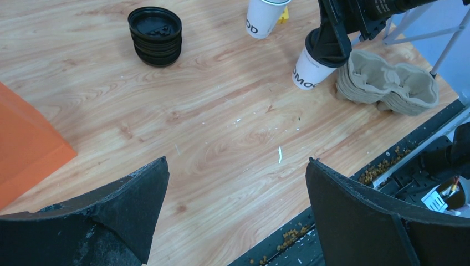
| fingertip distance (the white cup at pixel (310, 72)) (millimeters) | 388 |
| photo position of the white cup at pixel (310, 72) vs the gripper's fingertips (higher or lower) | higher |
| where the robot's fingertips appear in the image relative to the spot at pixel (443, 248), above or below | above |
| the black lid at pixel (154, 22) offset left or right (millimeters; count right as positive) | -160 |
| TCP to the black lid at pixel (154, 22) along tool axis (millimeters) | 366 |
